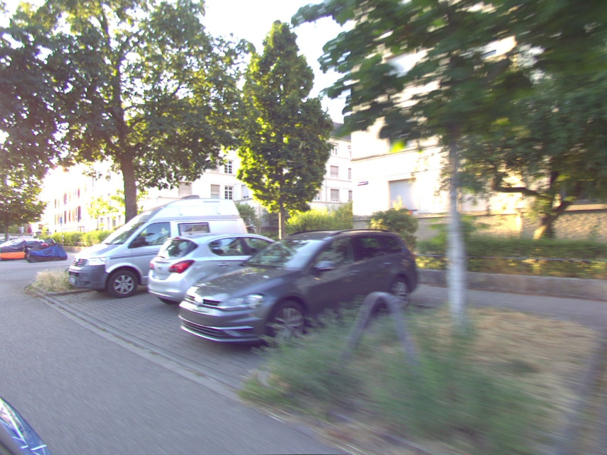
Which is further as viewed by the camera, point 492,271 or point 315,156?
point 315,156

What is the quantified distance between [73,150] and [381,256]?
11.7 m

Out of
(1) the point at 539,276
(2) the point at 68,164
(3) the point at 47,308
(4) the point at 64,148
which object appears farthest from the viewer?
(4) the point at 64,148

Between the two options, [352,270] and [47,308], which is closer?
[352,270]

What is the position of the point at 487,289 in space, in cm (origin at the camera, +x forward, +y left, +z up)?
(830, -407, -134)

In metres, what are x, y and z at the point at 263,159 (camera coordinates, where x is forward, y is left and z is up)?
(19.39, 2.05, 3.41)

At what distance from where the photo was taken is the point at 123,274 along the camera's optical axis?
9.18 m

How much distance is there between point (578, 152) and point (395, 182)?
1000 cm

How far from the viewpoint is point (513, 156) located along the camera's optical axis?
840cm

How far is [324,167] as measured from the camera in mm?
18182

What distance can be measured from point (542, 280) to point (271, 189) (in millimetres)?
11879

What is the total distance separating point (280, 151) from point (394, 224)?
5826mm

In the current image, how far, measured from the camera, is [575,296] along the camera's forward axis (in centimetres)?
726

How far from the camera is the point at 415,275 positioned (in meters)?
6.92

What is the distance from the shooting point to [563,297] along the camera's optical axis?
7244 mm

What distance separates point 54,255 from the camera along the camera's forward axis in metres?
25.9

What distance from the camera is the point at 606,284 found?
6.97 meters

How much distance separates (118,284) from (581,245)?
10.1 metres

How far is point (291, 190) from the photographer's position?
52.8 feet

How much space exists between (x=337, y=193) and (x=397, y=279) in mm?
44196

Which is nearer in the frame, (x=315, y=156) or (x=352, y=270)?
(x=352, y=270)

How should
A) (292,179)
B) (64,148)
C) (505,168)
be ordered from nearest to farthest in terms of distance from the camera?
(505,168) < (64,148) < (292,179)

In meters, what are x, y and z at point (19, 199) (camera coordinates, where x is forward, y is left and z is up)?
(33.80, 25.13, 2.44)
